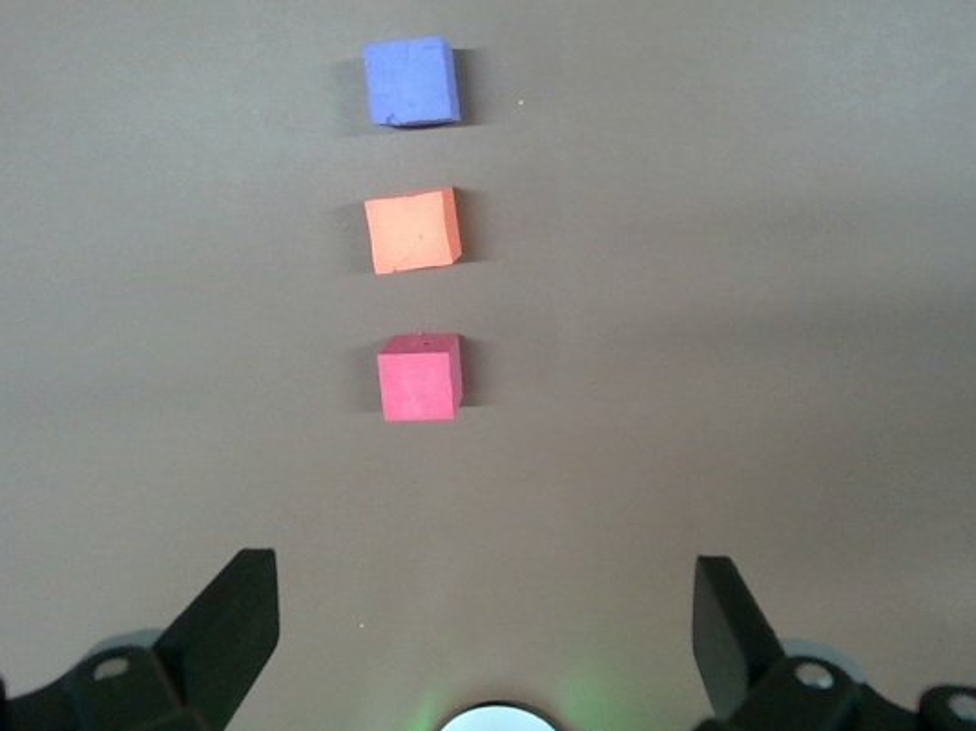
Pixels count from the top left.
Can you confirm the pinkish-red cube at pixel <420, 378> lies to the right of the end effector? Answer yes or no. No.
Is the purple-blue cube at pixel <411, 81> positioned to the left or right of the gripper in this frame? Left.
Lateral offset direction of the orange block relative to the TCP: left or right? Left.
Looking at the wrist camera feed, what's the up/down separation between the orange block and the gripper's pointing line? (Unit: centimeters) 10.4 cm up.
How far must the end effector move forward until its tips are level with the pinkish-red cube at pixel <420, 378>? (Unit: centimeters) 42.5 cm.
Quick check: fingertips to the purple-blue cube at pixel <411, 81>, along the approach axis, how far? (Unit: centimeters) 38.6 cm.
